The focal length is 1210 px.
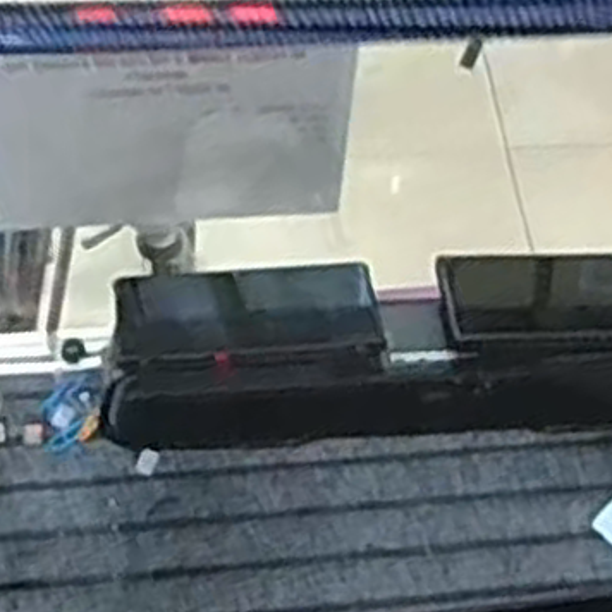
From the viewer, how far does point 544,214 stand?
217.6 centimetres

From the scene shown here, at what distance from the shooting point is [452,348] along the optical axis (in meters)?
0.794

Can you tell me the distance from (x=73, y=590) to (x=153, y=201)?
25.3 centimetres

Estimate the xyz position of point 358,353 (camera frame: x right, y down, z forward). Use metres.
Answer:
(0.034, 0.031, 0.778)

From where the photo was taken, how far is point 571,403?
0.813 metres

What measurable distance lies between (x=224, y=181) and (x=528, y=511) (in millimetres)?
302

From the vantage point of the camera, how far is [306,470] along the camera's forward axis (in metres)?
0.826

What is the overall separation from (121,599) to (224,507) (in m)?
0.093

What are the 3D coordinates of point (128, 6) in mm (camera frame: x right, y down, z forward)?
(-45, -75, 318)

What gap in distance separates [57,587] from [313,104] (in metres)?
0.343

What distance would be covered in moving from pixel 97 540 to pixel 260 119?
293 millimetres

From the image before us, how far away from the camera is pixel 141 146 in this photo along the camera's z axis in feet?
2.356

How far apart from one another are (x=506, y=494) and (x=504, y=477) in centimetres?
1.3

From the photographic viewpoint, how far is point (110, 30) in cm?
32.5

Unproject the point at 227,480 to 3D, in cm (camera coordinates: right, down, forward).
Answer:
(-5.4, 11.9, 82.3)

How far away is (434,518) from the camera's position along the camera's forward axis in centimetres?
81.0

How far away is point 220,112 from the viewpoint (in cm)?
70.4

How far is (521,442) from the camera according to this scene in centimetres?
85.2
